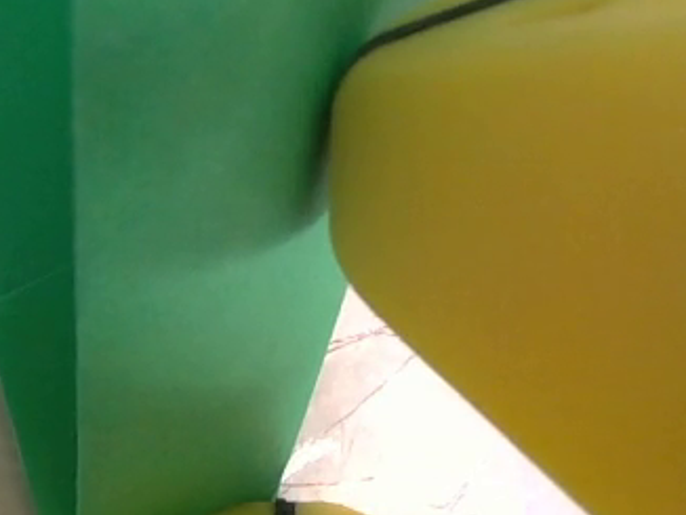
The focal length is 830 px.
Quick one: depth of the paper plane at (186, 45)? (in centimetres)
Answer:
6.1
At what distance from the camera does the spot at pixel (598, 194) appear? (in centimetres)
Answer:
3.9
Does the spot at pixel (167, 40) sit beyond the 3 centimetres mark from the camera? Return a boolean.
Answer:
True
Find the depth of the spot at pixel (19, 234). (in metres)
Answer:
0.061
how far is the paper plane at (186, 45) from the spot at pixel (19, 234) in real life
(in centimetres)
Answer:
1.9
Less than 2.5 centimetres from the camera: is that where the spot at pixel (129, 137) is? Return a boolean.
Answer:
False
